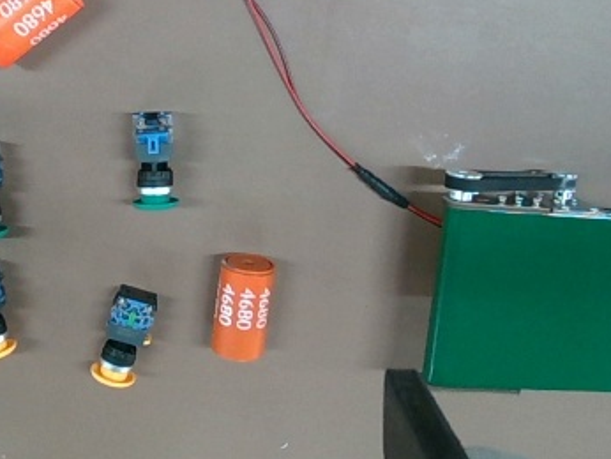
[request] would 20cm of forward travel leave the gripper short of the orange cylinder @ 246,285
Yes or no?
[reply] yes
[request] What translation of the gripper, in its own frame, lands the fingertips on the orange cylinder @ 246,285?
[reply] right by 0.023m / down by 0.098m / forward by 0.384m
